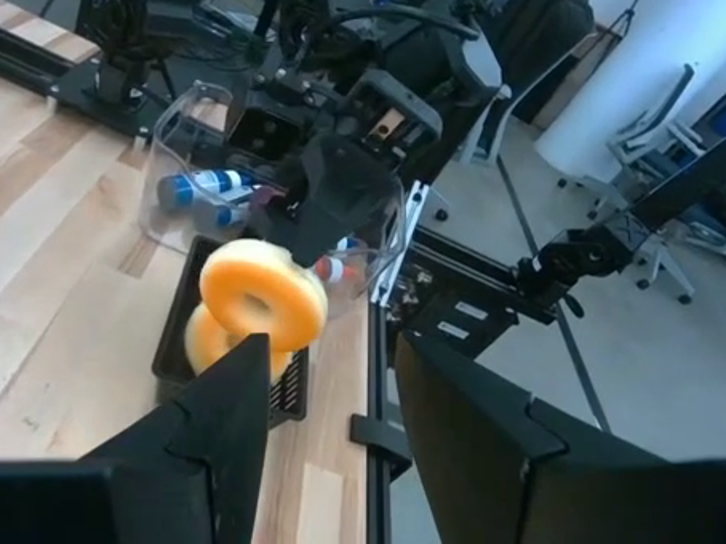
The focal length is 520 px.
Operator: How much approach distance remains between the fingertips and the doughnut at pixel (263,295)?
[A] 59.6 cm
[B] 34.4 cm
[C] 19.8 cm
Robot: C
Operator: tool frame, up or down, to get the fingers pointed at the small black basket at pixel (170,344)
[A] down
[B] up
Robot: A
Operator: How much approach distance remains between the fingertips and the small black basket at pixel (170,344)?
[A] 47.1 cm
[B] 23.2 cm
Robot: B
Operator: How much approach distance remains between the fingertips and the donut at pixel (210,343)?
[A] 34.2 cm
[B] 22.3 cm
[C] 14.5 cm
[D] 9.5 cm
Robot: B
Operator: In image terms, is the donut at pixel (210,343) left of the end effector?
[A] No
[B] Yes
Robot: B
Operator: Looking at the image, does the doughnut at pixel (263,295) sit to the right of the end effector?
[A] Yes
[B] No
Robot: B
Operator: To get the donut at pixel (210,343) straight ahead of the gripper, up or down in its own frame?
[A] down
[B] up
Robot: A
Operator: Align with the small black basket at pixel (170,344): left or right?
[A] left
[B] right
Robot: A
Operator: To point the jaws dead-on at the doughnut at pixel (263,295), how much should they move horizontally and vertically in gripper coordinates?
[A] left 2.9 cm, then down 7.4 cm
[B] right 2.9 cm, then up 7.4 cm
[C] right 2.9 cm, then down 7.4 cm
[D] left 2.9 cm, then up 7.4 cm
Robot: A
